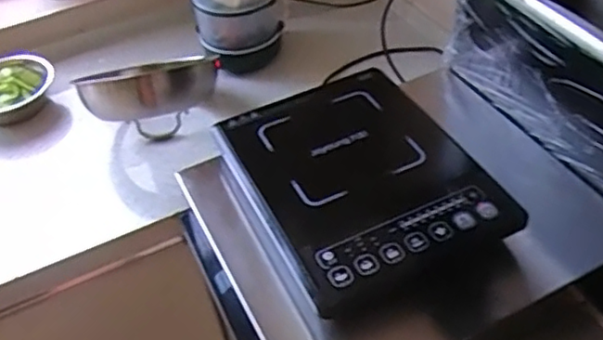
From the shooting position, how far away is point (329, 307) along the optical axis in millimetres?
667

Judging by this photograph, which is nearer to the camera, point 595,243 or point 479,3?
point 595,243

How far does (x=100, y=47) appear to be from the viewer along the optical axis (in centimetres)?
140.2

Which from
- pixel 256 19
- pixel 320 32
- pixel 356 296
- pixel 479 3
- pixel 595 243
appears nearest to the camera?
pixel 356 296

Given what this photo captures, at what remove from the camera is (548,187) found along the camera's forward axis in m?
0.864

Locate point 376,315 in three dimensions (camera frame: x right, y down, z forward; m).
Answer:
(0.083, 0.162, 0.694)

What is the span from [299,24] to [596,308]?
2.424 feet

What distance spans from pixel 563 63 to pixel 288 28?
1.890 feet

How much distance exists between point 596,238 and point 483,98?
0.274 metres

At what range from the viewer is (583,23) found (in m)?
0.747

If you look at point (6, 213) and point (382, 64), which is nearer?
point (382, 64)

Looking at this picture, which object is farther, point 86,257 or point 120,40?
point 120,40

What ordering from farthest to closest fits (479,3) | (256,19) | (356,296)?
(256,19) > (479,3) > (356,296)

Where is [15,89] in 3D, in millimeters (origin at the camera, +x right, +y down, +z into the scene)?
(-525, -147, 1144)

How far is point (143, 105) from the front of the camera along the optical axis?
100.0 cm

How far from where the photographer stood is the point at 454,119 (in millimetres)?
1026

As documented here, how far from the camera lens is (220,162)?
35.26 inches

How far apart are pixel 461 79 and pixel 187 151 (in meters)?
0.462

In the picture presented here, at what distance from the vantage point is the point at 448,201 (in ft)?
2.429

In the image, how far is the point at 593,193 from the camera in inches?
31.81

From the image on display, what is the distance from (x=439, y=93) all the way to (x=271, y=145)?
34.8 cm

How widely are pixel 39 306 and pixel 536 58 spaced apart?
816mm

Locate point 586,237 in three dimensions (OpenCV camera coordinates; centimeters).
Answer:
(37.2, 8.8, 81.4)
